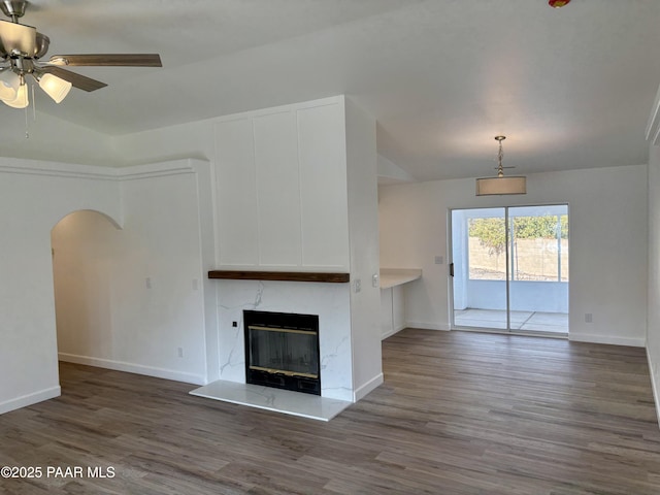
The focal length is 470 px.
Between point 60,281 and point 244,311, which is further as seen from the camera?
point 60,281

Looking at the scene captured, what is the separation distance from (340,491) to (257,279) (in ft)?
7.69

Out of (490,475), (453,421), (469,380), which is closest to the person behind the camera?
(490,475)

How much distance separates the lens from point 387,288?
22.0ft

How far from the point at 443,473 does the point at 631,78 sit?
3.30m

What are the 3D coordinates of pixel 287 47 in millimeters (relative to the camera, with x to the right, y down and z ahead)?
(-334, -1556, 3654)

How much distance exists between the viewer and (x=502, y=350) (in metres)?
6.20

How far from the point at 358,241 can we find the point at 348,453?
1.92 meters

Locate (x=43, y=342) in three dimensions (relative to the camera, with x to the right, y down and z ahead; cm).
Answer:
(-291, 97, 477)

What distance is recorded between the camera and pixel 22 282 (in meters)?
4.62

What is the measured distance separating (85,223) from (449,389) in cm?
474

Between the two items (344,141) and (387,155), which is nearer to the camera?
(344,141)

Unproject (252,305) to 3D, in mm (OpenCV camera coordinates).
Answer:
(-829, 621, 4992)

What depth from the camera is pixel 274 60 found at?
384cm

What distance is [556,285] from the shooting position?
6.75 m

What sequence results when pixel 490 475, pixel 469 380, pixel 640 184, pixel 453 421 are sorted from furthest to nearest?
pixel 640 184 → pixel 469 380 → pixel 453 421 → pixel 490 475

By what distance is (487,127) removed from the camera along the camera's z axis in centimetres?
488

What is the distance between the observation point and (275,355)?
491cm

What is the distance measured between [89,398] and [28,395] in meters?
0.55

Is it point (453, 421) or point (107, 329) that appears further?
point (107, 329)

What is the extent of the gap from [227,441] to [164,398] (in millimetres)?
1345

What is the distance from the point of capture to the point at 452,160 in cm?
626

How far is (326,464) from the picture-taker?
329 cm
